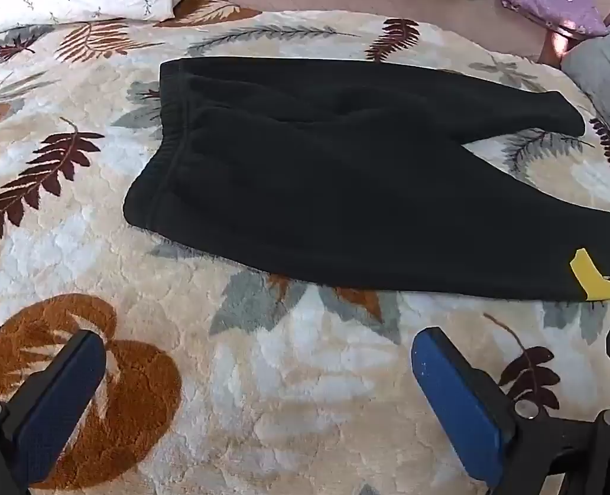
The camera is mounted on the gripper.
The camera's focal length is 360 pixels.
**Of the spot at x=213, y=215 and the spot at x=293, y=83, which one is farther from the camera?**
spot at x=293, y=83

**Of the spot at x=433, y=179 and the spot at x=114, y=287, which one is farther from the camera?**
spot at x=433, y=179

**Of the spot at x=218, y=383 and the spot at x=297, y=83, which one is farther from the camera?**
spot at x=297, y=83

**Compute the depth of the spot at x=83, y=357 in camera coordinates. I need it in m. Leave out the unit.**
0.09

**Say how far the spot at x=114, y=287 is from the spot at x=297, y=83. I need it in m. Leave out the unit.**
0.25

